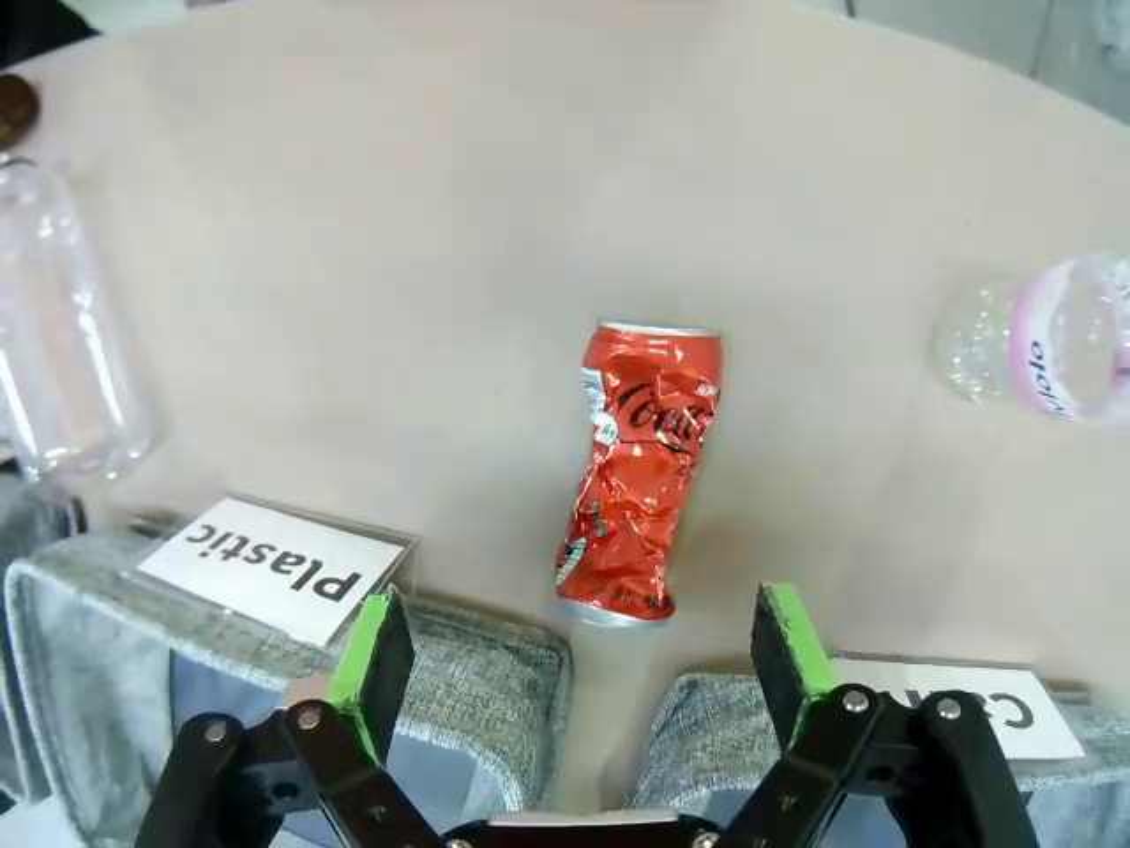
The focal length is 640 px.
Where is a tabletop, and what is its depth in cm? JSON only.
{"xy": [354, 267], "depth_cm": 29.8}
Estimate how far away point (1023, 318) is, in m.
0.175
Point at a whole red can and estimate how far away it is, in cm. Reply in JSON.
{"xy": [640, 474], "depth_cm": 25.2}
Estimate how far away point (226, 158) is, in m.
0.305
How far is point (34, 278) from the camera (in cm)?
33.7
